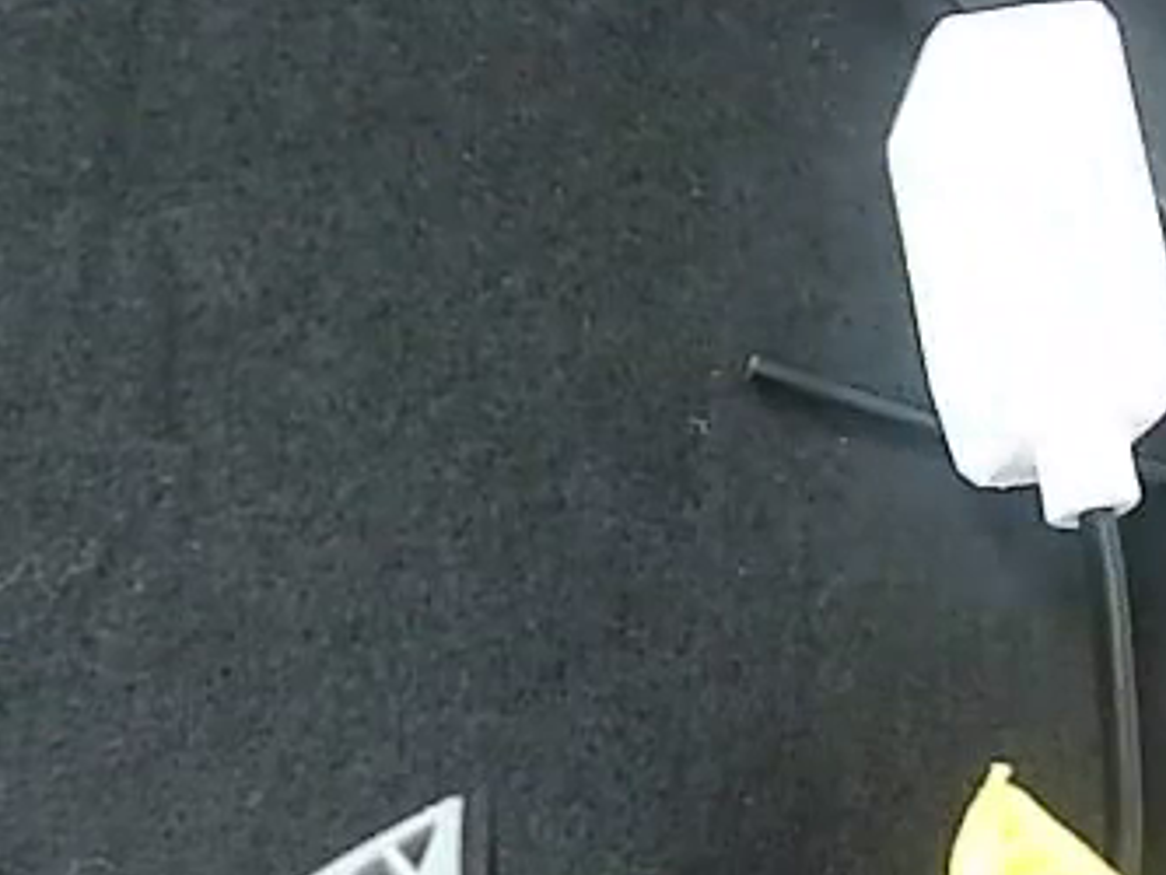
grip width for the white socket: 3 centimetres
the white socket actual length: 6 centimetres
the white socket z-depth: 17 centimetres
